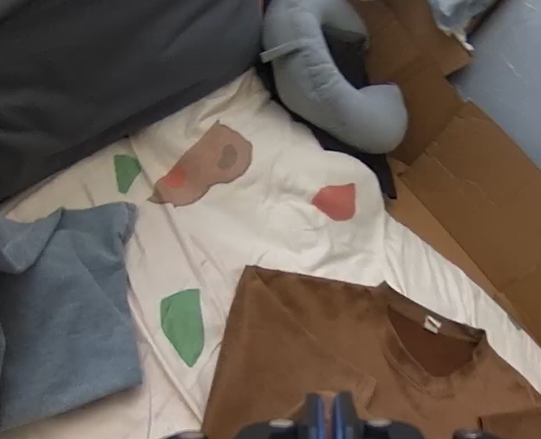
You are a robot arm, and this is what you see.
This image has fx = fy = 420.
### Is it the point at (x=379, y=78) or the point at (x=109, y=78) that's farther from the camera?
point at (x=379, y=78)

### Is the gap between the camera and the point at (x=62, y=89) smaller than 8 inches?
No.

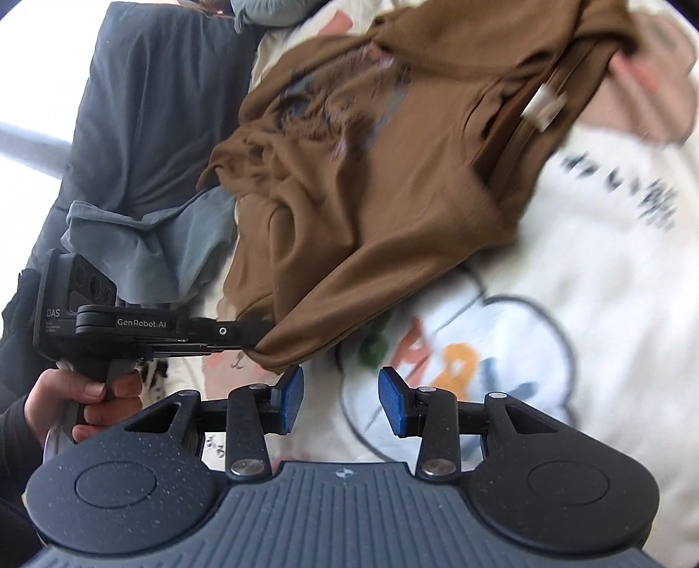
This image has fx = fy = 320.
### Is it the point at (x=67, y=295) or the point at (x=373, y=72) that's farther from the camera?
point at (x=373, y=72)

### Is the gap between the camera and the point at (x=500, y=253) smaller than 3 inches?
No.

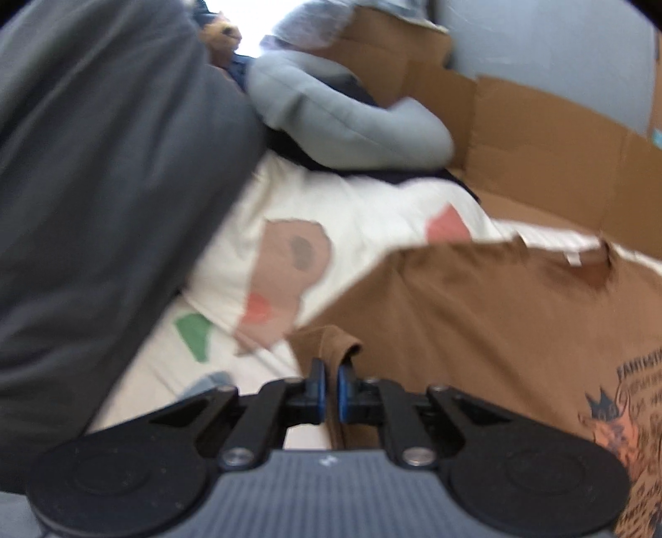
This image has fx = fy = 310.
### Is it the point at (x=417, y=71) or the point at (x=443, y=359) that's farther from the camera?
point at (x=417, y=71)

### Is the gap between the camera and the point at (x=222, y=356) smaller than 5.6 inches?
No.

